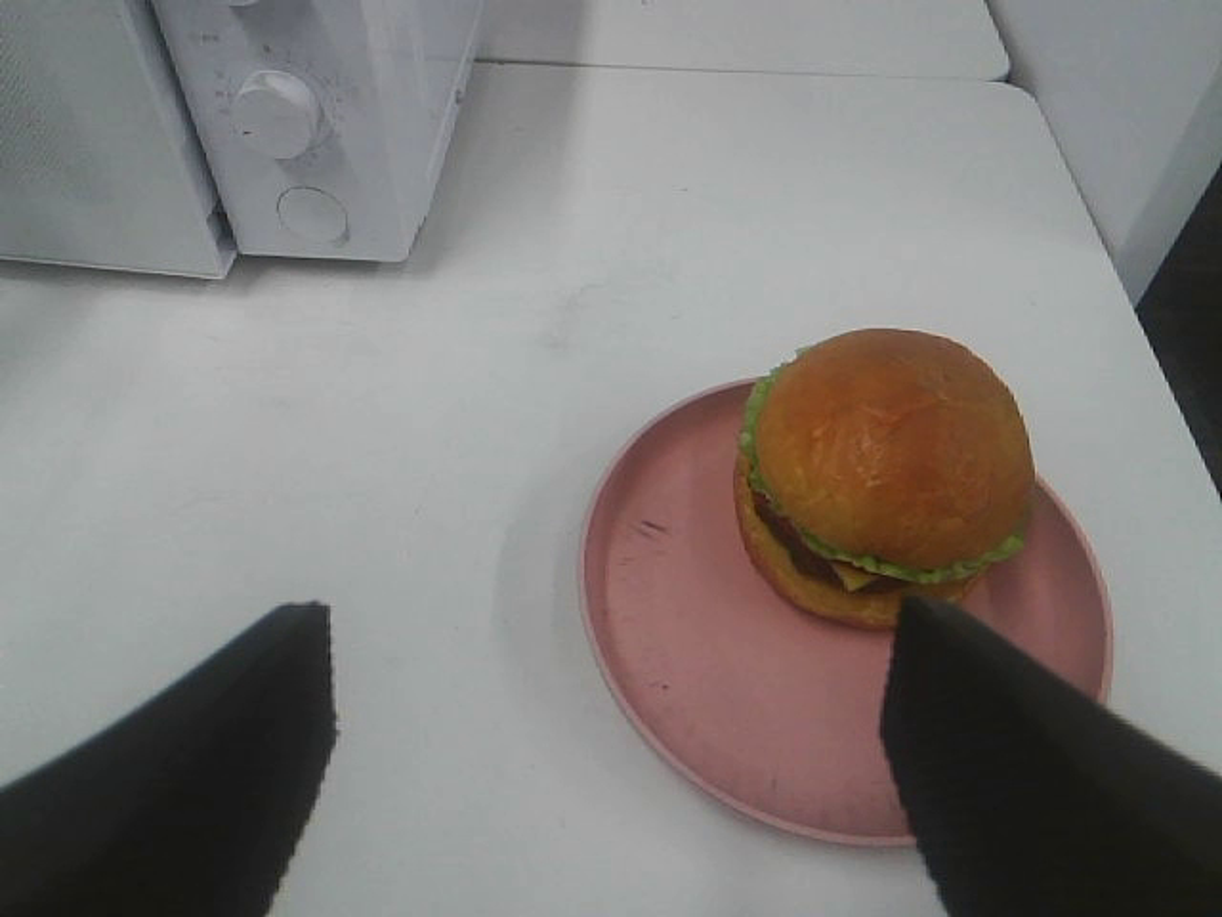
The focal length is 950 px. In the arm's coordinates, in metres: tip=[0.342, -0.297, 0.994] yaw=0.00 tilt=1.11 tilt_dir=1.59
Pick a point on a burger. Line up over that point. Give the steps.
Burger: at (890, 469)
Spot straight below the gripper: below the picture
Error right in the picture ≈ 0.090 m
Error up in the picture ≈ 0.142 m
Picture right, in the arm's axes = (cos(yaw), sin(yaw)) = (cos(0.00), sin(0.00)) = (1.000, 0.000)
Picture up, in the arm's axes = (-sin(yaw), cos(yaw)) = (0.000, 1.000)
Move = error right × picture right + error up × picture up = 0.090 × (1.000, 0.000) + 0.142 × (0.000, 1.000) = (0.090, 0.142) m
Goal = tip + move = (0.342, -0.297) + (0.090, 0.142) = (0.432, -0.155) m
Length of the move = √(0.090² + 0.142²) = 0.168 m
Lined up before the move (within 0.02 m)? 0.168 ≥ 0.02, so no
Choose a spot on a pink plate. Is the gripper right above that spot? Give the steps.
Pink plate: at (669, 650)
Spot straight below the gripper: below the picture
Error right in the picture ≈ 0.020 m
Error up in the picture ≈ 0.131 m
Picture right, in the arm's axes = (cos(yaw), sin(yaw)) = (cos(0.00), sin(0.00)) = (1.000, 0.000)
Picture up, in the arm's axes = (-sin(yaw), cos(yaw)) = (0.000, 1.000)
Move = error right × picture right + error up × picture up = 0.020 × (1.000, 0.000) + 0.131 × (0.000, 1.000) = (0.020, 0.131) m
Goal = tip + move = (0.342, -0.297) + (0.020, 0.131) = (0.362, -0.166) m
Length of the move = √(0.020² + 0.131²) = 0.133 m
Lined up (within 0.02 m)? 0.133 ≥ 0.02, so no
